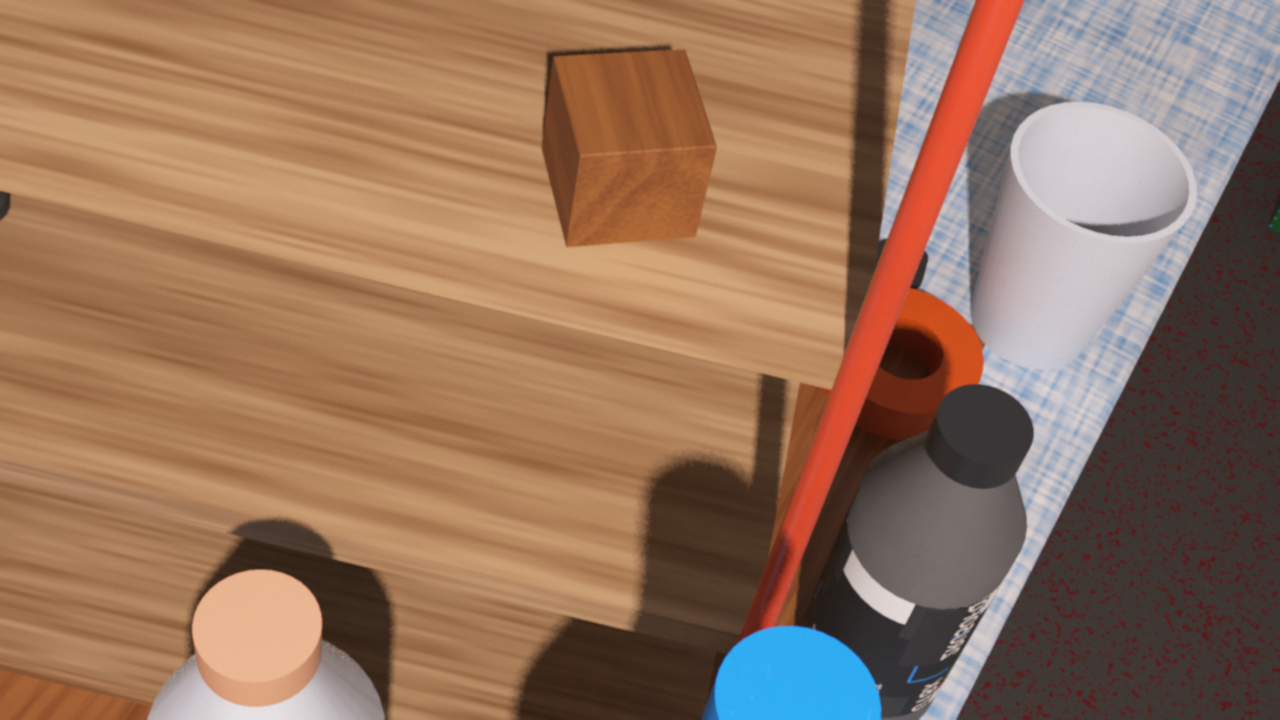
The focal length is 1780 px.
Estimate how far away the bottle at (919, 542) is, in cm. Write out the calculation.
Real span ≈ 5.4 cm
Edges: (851, 503), (999, 587)
Span in the image = √((999 - 851)² + (587 - 503)²) = 170 px
Distance from the camera = focal length · real span / span in the image = 1780 · 5.4 / 170 = 56.5 cm
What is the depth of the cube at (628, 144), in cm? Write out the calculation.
Real span ≈ 4.2 cm
Edges: (624, 53), (634, 241)
Span in the image = √((634 - 624)² + (241 - 53)²) = 188 px
Distance from the camera = focal length · real span / span in the image = 1780 · 4.2 / 188 = 39.8 cm
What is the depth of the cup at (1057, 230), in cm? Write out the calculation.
Real span ≈ 11.1 cm
Edges: (977, 331), (1144, 121)
Span in the image = √((1144 - 977)² + (331 - 121)²) = 268 px
Distance from the camera = focal length · real span / span in the image = 1780 · 11.1 / 268 = 73.7 cm
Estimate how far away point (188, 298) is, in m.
0.548
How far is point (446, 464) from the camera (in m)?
0.525
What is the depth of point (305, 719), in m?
0.440
